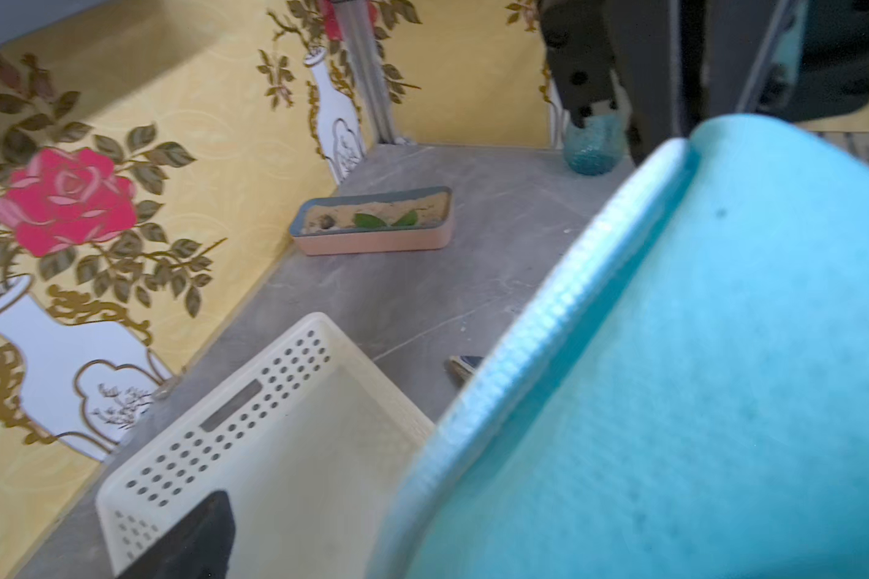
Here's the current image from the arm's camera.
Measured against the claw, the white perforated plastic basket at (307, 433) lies left.
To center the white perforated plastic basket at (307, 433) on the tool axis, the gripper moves 124 mm to the left and 259 mm down.
